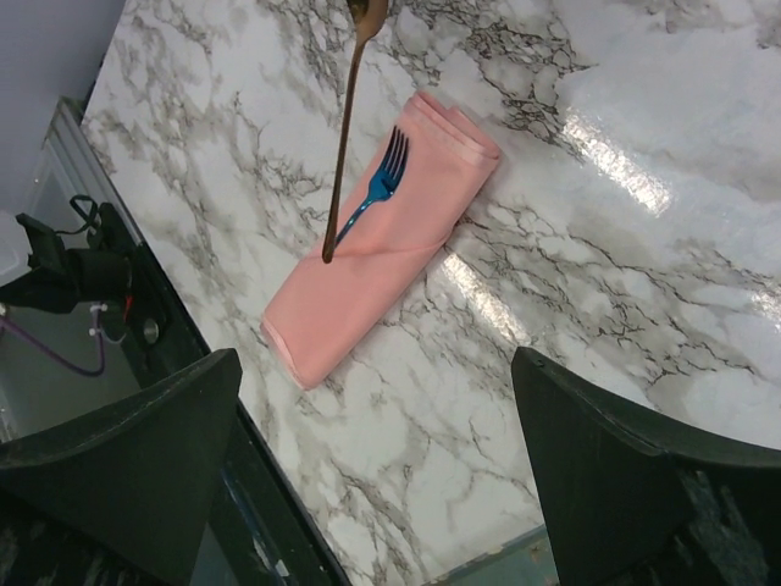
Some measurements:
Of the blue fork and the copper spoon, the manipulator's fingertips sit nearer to the copper spoon.
